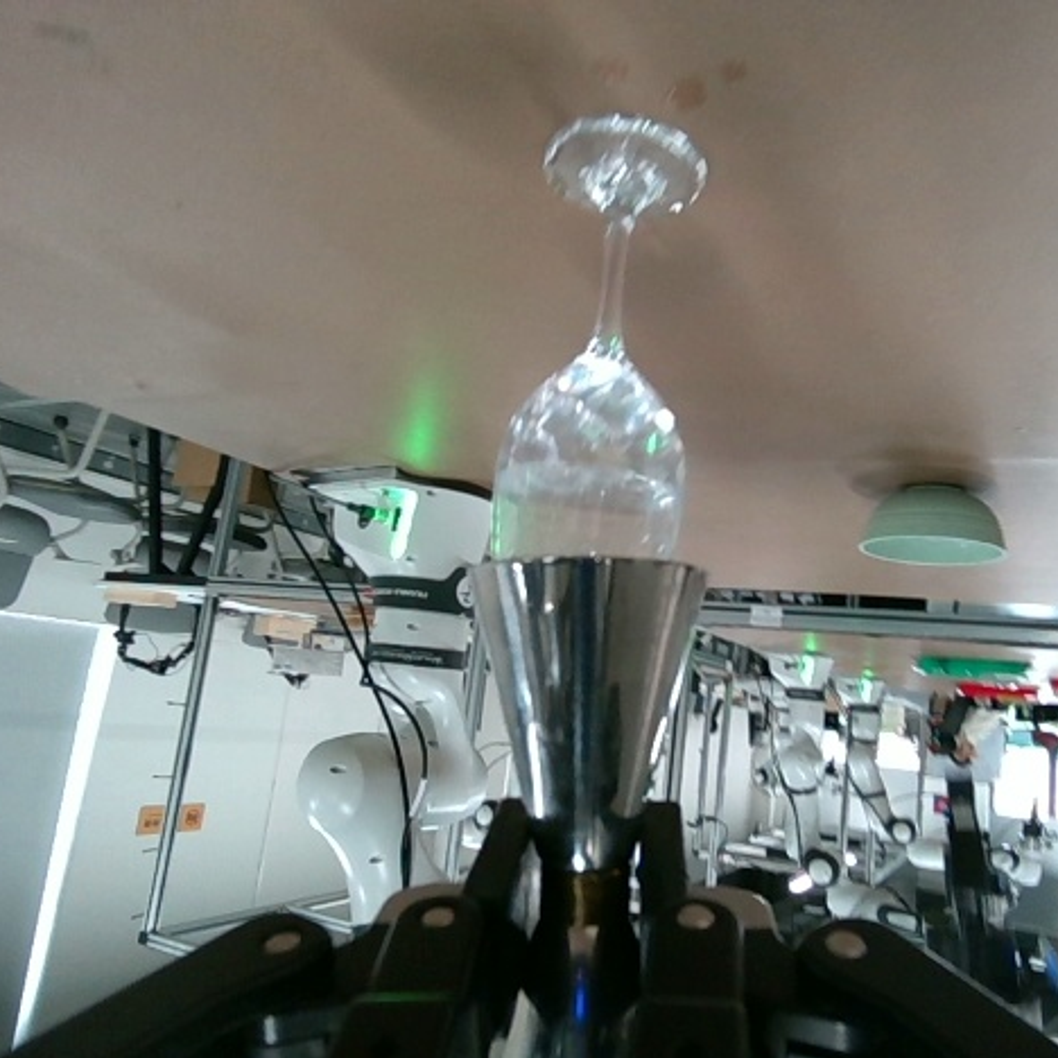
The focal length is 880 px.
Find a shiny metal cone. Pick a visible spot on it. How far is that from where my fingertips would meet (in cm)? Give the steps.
Where the fingertips would meet: pixel (587, 883), depth ≈ 16.4 cm
Shiny metal cone: pixel (586, 634), depth ≈ 13.4 cm
Ahead = object depth − fingertip depth = 13.4 − 16.4 = -3.0 cm
Right of the fingertips ≈ 0.2 cm
Down from the fingertips ≈ -5.0 cm
Distance = √(ahead² + right² + down²) = √((-3.0)² + 0.2² + (-5.0)²) = 5.8 cm
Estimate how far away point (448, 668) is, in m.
1.007
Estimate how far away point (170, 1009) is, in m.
0.098
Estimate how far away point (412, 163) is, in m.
0.392
